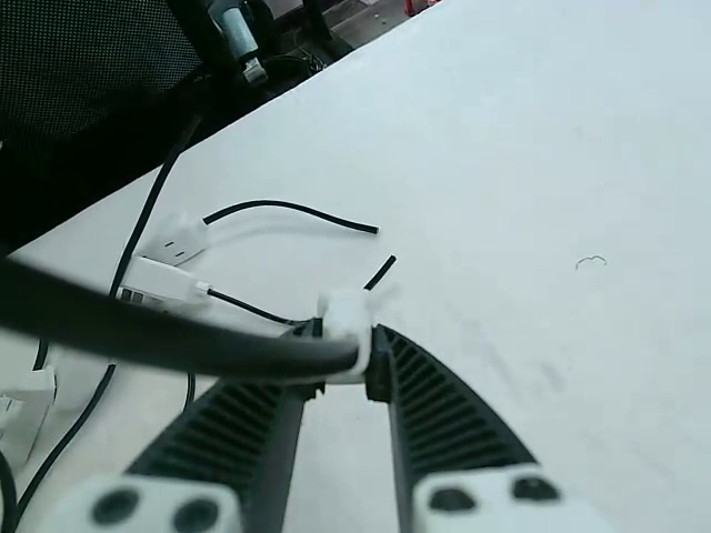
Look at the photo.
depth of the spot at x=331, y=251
0.313 meters from the camera.
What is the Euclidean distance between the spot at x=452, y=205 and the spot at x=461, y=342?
My estimate is 0.090 meters.
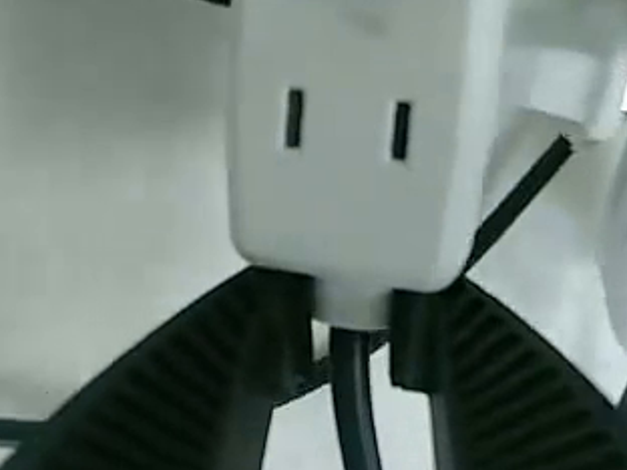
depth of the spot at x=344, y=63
0.100 meters from the camera.
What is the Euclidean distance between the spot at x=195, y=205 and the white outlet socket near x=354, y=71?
My estimate is 0.058 meters.
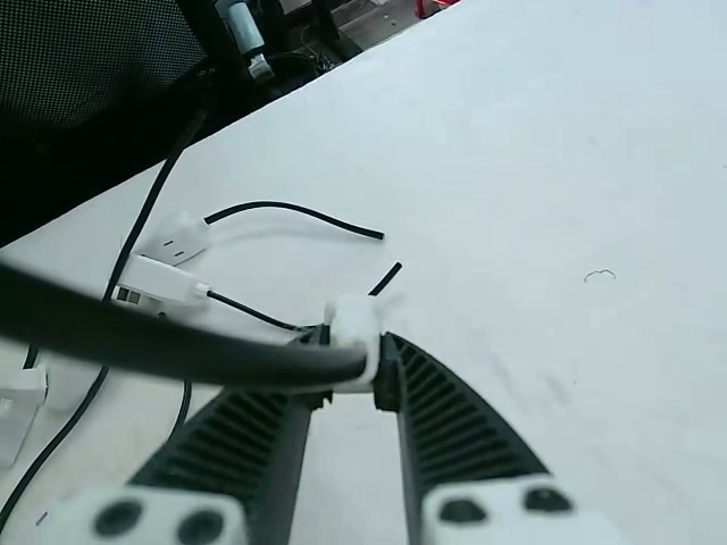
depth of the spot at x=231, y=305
0.302 meters from the camera.
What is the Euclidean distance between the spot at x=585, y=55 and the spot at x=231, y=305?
My estimate is 0.282 meters.
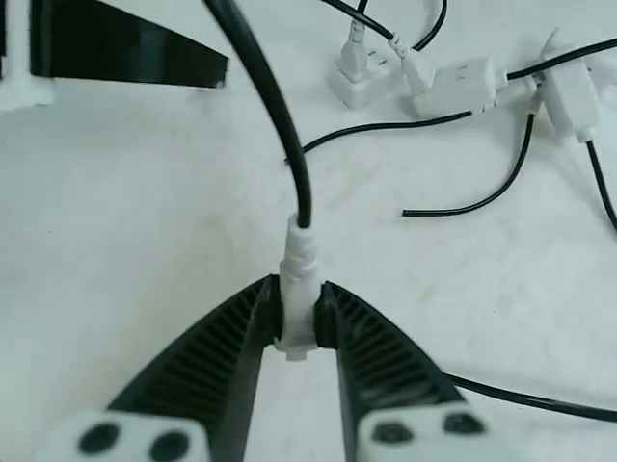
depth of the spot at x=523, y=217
0.263 meters from the camera.
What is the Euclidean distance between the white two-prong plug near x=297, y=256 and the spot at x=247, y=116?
My estimate is 0.204 meters.
